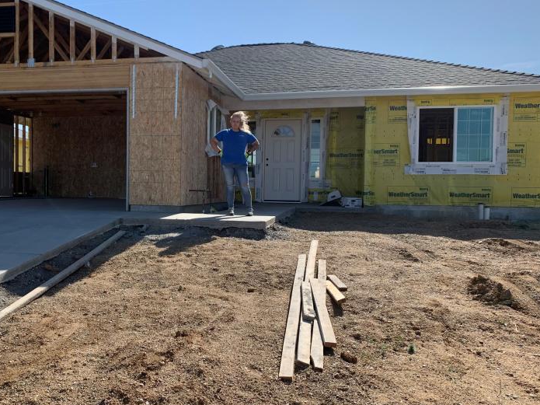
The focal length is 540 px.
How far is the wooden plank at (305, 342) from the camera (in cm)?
387.9
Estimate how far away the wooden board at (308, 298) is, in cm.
477.0
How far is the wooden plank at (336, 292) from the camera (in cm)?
511.3
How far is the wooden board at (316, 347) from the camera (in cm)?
376.1
